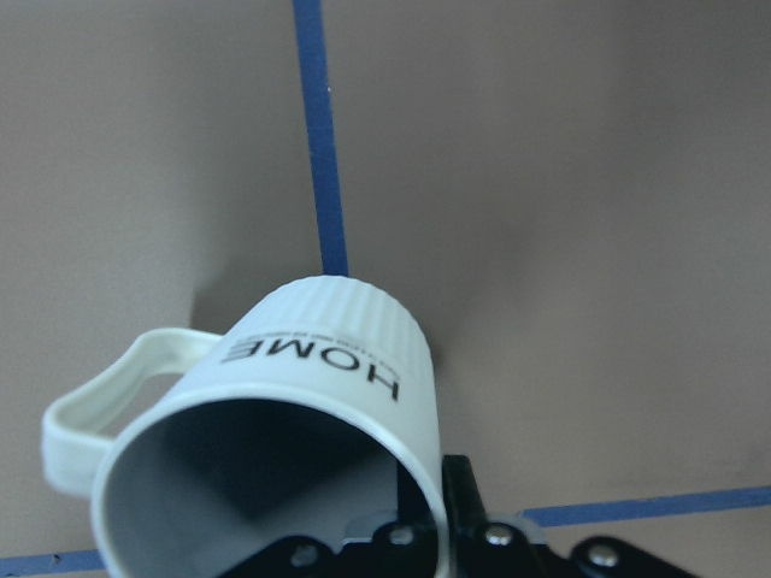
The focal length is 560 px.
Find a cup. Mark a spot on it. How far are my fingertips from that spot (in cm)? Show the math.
Where the fingertips would meet: at (432, 491), depth ≈ 16.0 cm
Cup: at (295, 426), depth ≈ 22.4 cm
Ahead = object depth − fingertip depth = 22.4 − 16.0 = 6.4 cm
Right of the fingertips ≈ -5.0 cm
Down from the fingertips ≈ -0.3 cm
Total distance = √(ahead² + right² + down²) = √(6.4² + (-5.0)² + (-0.3)²) = 8.1 cm
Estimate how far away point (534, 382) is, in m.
0.23
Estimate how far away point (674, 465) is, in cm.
24.1
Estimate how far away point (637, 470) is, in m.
0.24
